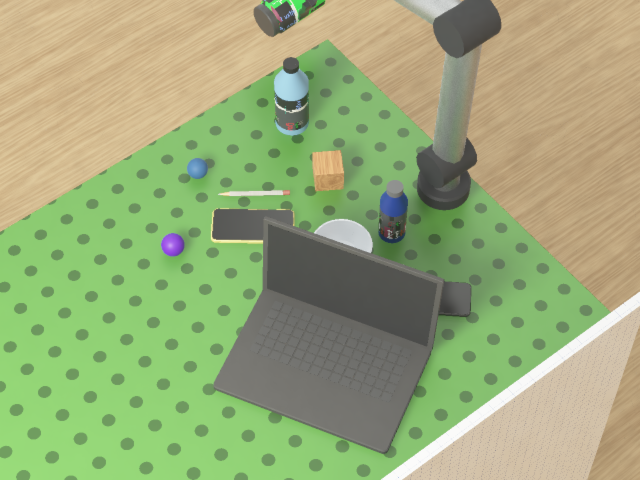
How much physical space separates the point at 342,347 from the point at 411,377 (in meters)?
0.133

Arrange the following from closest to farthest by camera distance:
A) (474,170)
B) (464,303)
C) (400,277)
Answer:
1. (400,277)
2. (464,303)
3. (474,170)

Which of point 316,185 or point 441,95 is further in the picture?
point 316,185

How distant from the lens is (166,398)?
2.640 m

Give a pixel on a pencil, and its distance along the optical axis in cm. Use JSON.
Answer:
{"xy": [256, 193], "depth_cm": 287.5}

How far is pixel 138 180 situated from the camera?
2902 mm

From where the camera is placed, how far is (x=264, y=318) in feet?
8.913

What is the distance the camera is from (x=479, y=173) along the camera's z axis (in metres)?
4.055

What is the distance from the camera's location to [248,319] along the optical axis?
2715mm

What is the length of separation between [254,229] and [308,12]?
17.93 inches

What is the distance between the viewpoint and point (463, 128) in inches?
106.09

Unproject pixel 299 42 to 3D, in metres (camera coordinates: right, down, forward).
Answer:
(-0.058, -0.556, 4.312)

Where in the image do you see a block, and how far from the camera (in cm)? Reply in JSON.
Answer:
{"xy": [328, 170], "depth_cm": 284.9}

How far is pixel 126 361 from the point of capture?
2.681m

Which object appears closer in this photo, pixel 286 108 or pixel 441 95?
pixel 441 95

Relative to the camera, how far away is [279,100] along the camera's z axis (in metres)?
2.890

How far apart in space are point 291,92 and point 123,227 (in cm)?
40.1

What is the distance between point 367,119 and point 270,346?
0.549 metres

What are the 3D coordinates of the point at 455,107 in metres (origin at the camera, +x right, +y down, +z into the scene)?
(0.233, -0.228, 2.634)
